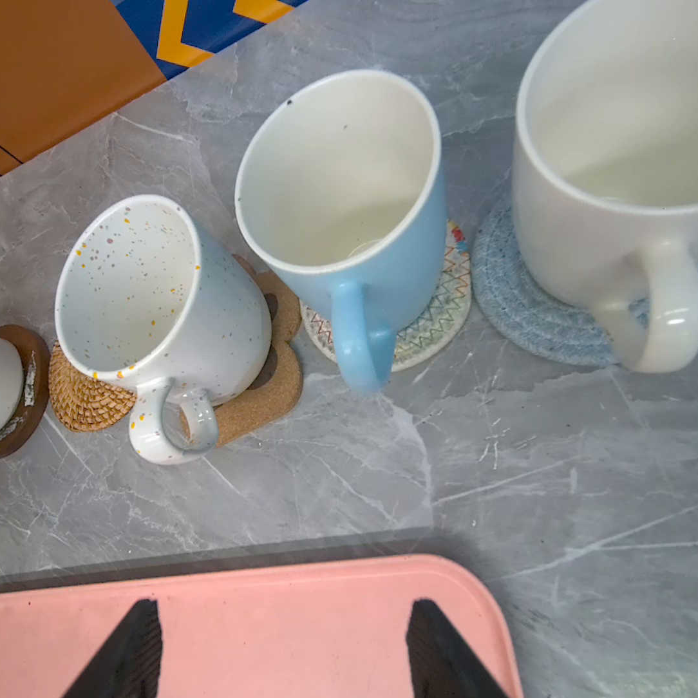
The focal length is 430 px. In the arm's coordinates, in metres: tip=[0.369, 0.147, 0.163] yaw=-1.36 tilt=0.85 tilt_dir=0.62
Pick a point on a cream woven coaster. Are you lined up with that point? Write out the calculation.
Cream woven coaster: at (436, 320)
Going straight down, the gripper lands at: (398, 560)
Error right in the picture ≈ 0.028 m
Error up in the picture ≈ 0.117 m
Picture right, in the arm's axes = (cos(yaw), sin(yaw)) = (cos(-1.36), sin(-1.36)) = (0.209, -0.978)
Picture up, in the arm's axes = (-sin(yaw), cos(yaw)) = (0.978, 0.209)
Move = error right × picture right + error up × picture up = 0.028 × (0.209, -0.978) + 0.117 × (0.978, 0.209) = (0.120, -0.003) m
Goal = tip + move = (0.369, 0.147) + (0.120, -0.003) = (0.489, 0.144) m
Length of the move = √(0.120² + (-0.003)²) = 0.120 m
Lined up (within 0.02 m)? 0.120 ≥ 0.02, so no
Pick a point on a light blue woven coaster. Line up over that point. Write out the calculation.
Light blue woven coaster: at (523, 314)
Going straight down, the gripper lands at: (398, 560)
Error right in the picture ≈ 0.071 m
Error up in the picture ≈ 0.114 m
Picture right, in the arm's axes = (cos(yaw), sin(yaw)) = (cos(-1.36), sin(-1.36)) = (0.209, -0.978)
Picture up, in the arm's axes = (-sin(yaw), cos(yaw)) = (0.978, 0.209)
Move = error right × picture right + error up × picture up = 0.071 × (0.209, -0.978) + 0.114 × (0.978, 0.209) = (0.126, -0.046) m
Goal = tip + move = (0.369, 0.147) + (0.126, -0.046) = (0.495, 0.101) m
Length of the move = √(0.126² + (-0.046)²) = 0.134 m
Already lined up (within 0.02 m)? 0.134 ≥ 0.02, so no
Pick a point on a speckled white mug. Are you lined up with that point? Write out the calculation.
Speckled white mug: at (156, 308)
Going straight down, the gripper lands at: (398, 560)
Error right in the picture ≈ -0.142 m
Error up in the picture ≈ 0.142 m
Picture right, in the arm's axes = (cos(yaw), sin(yaw)) = (cos(-1.36), sin(-1.36)) = (0.209, -0.978)
Picture up, in the arm's axes = (-sin(yaw), cos(yaw)) = (0.978, 0.209)
Move = error right × picture right + error up × picture up = -0.142 × (0.209, -0.978) + 0.142 × (0.978, 0.209) = (0.109, 0.169) m
Goal = tip + move = (0.369, 0.147) + (0.109, 0.169) = (0.478, 0.316) m
Length of the move = √(0.109² + 0.169²) = 0.201 m
Lined up (within 0.02 m)? 0.201 ≥ 0.02, so no
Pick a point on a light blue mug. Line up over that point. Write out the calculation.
Light blue mug: at (355, 214)
Going straight down, the gripper lands at: (398, 560)
Error right in the picture ≈ -0.005 m
Error up in the picture ≈ 0.166 m
Picture right, in the arm's axes = (cos(yaw), sin(yaw)) = (cos(-1.36), sin(-1.36)) = (0.209, -0.978)
Picture up, in the arm's axes = (-sin(yaw), cos(yaw)) = (0.978, 0.209)
Move = error right × picture right + error up × picture up = -0.005 × (0.209, -0.978) + 0.166 × (0.978, 0.209) = (0.161, 0.040) m
Goal = tip + move = (0.369, 0.147) + (0.161, 0.040) = (0.530, 0.187) m
Length of the move = √(0.161² + 0.040²) = 0.166 m
Already lined up (within 0.02 m)? 0.166 ≥ 0.02, so no
